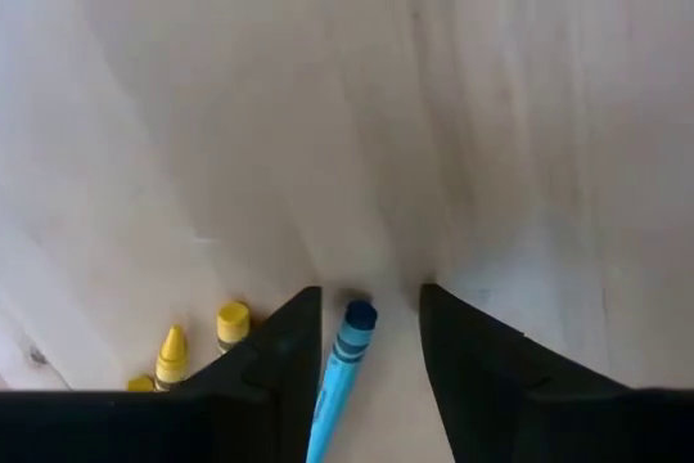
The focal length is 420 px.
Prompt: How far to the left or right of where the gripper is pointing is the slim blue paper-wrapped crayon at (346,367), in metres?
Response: 0.008 meters left.

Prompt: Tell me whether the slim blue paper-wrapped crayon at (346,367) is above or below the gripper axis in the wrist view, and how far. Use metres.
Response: 0.014 meters down.

